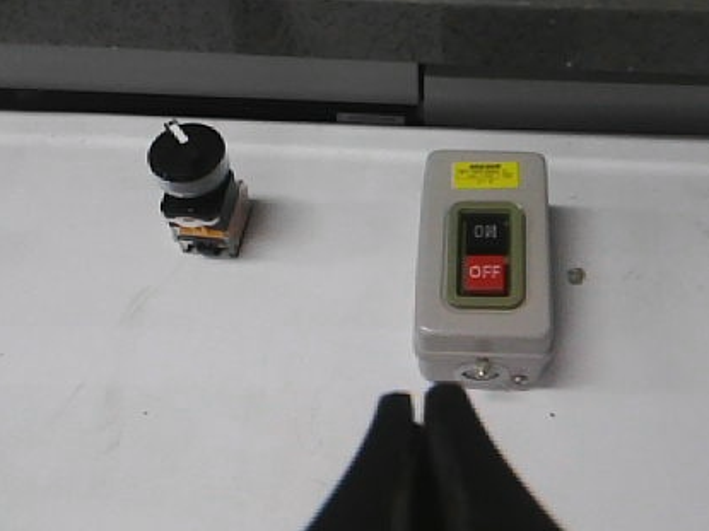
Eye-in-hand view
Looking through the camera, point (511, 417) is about 37.3 centimeters away.
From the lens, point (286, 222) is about 44.0 centimeters away.
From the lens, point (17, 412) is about 39.6 centimeters away.
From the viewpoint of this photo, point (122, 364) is 40.4 centimeters away.
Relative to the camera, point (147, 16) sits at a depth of 41.4 centimeters.
